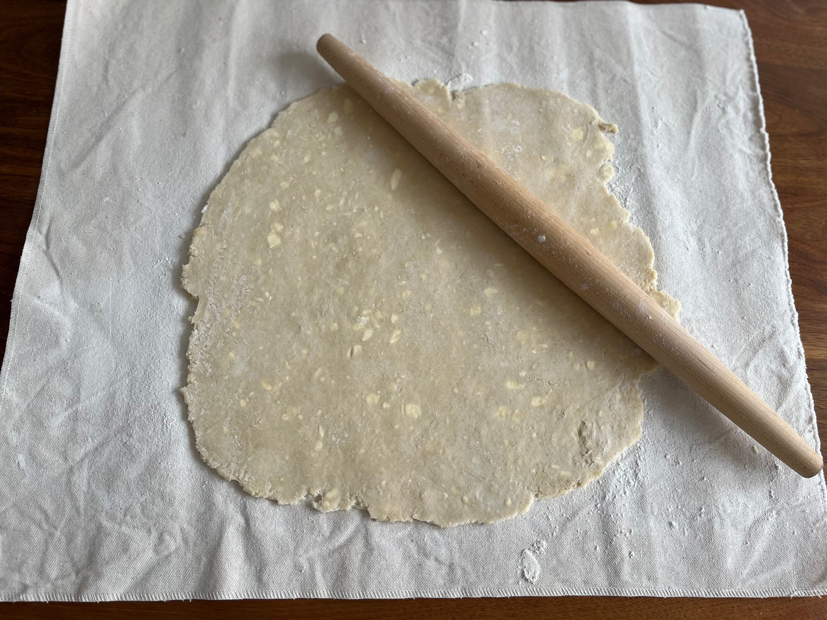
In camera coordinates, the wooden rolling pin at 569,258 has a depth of 57cm.
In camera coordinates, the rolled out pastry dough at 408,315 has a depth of 59cm.
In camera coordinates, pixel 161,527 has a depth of 56cm.
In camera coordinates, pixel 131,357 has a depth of 60cm.
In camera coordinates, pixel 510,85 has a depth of 66cm.
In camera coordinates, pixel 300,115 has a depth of 65cm.
